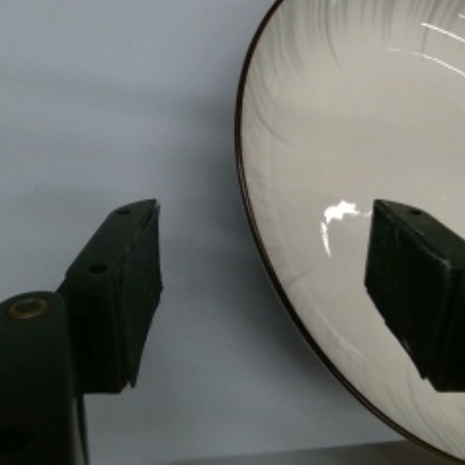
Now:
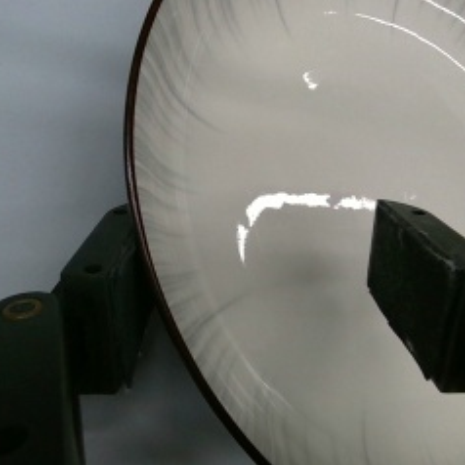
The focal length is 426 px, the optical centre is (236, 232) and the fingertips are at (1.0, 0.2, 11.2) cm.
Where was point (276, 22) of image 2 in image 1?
[329, 59]
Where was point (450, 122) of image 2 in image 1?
out of view
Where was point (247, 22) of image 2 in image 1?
[307, 60]
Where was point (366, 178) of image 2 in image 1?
[406, 184]
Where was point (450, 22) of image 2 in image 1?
out of view
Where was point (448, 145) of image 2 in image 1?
out of view
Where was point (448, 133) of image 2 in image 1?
out of view
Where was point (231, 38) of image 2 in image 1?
[297, 73]
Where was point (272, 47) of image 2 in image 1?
[327, 79]
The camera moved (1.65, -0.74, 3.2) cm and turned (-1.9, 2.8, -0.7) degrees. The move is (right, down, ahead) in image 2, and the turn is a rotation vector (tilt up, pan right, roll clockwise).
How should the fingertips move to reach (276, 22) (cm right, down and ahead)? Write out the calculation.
Match in image 1: (329, 59)
Lens distortion: small
Corrected for the turn = (329, 59) rotated by (1.9, -2.8, 0.7) degrees = (311, 45)
Disparity in x = 311 − 276 = 35 px
Pixels from centre = 311 − 236 = 75 px
Depth = (focal length × move right − pixels from centre × move ahead) / disparity = (426 × 1.65 − 75 × 3.2) / 35 = (702.9 − 240) / 35 = 462.9 / 35 = 13.2 cm
Right of the camera = (x − centre x) × depth / focal length = (276 − 236) × 13.2 / 426 = 1.2 cm
Down from the camera = (y − centre y) × depth / focal length = (22 − 232) × 13.2 / 426 = -6.5 cm
Offset = (right, down, depth) − fingertips = (1.2, -6.5, 13.2) − (1.0, 0.2, 11.2) = (0.2, -6.7, 2.0) cm
Between the fingers? no
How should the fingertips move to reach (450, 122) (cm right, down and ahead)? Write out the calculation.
Match in image 1: out of view, so can't triangulate
Depth ≈ 15.3 cm
Right of the camera = (x − centre x) × depth / focal length = (450 − 236) × 15.3 / 426 = 7.7 cm
Down from the camera = (y − centre y) × depth / focal length = (122 − 232) × 15.3 / 426 = -4.0 cm
Offset = (right, down, depth) − fingertips = (7.7, -4.0, 15.3) − (1.0, 0.2, 11.2) = (6.7, -4.2, 4.1) cm
Between the fingers? no
